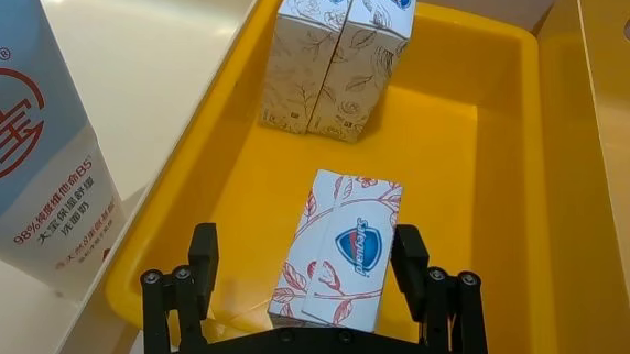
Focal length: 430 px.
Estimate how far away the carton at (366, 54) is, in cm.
23.6
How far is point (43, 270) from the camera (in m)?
0.181
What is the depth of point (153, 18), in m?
0.378
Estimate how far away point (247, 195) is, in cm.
28.1
